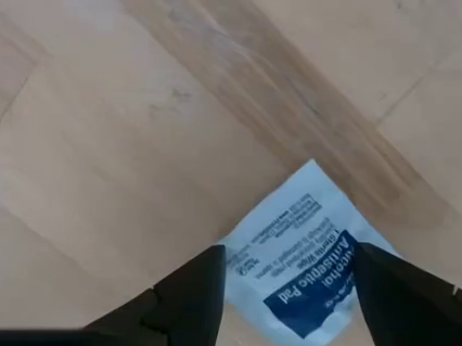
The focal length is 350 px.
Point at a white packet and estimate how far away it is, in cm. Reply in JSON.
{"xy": [304, 255], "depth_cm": 10.0}
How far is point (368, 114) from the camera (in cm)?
9.0
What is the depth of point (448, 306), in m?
0.065
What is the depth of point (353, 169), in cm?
9.4
